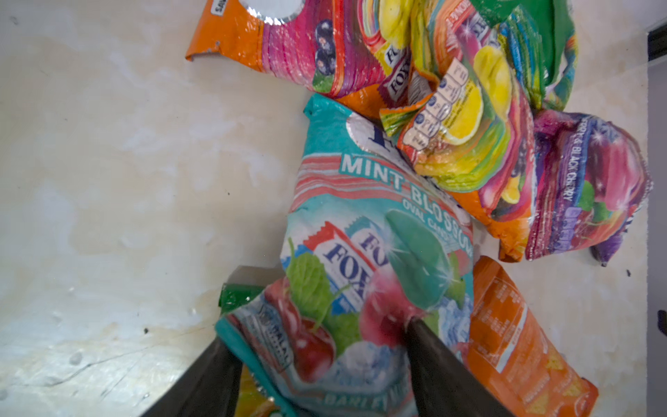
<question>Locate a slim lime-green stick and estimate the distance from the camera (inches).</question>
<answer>This image doesn't seem to have a slim lime-green stick in it.</answer>
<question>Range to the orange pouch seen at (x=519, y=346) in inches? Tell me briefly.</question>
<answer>Roughly 5.9in.</answer>
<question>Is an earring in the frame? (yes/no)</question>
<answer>No.</answer>
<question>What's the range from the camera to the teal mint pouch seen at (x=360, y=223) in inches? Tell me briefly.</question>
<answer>The depth is 3.8in.</answer>
